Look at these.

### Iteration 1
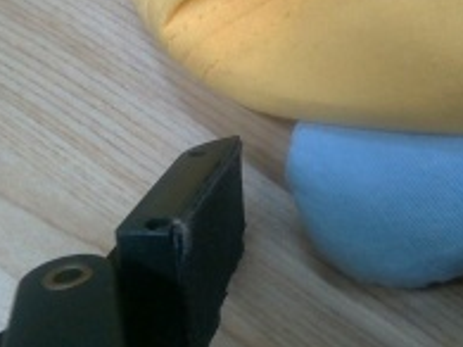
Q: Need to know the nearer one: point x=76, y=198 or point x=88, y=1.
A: Point x=76, y=198
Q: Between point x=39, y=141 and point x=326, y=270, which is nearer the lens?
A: Point x=326, y=270
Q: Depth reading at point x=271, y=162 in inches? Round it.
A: 5 inches
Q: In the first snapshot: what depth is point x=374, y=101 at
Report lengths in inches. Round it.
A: 3 inches

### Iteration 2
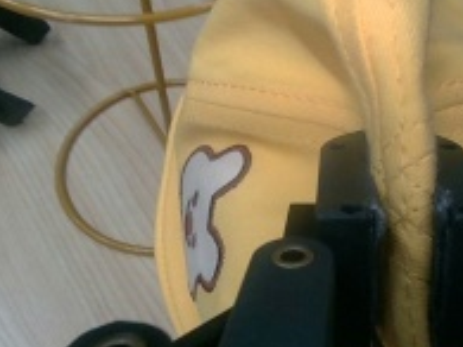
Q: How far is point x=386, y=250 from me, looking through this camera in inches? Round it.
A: 3 inches
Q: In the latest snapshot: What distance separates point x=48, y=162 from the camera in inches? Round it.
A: 16 inches
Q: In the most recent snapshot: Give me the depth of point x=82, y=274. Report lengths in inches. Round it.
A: 13 inches
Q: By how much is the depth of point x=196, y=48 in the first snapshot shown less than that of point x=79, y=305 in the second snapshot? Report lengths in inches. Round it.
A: 9 inches
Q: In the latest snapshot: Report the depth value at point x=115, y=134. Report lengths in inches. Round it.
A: 16 inches
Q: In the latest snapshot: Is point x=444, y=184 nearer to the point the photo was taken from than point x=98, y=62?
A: Yes
